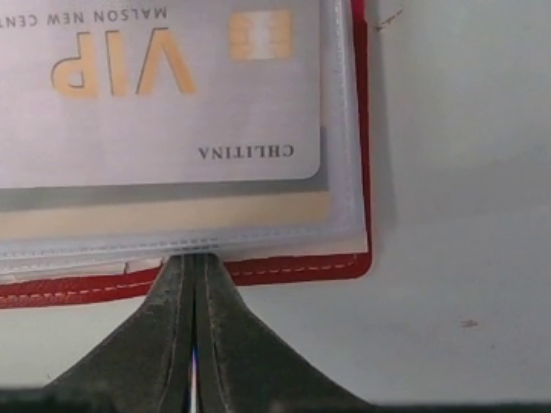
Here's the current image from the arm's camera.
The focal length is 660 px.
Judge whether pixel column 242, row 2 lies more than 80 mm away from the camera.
yep
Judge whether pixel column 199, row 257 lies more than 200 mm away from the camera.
nope
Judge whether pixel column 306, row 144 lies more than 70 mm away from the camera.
yep
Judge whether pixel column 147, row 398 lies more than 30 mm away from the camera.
yep
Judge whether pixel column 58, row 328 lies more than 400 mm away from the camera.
nope
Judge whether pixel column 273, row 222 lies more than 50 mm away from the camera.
yep
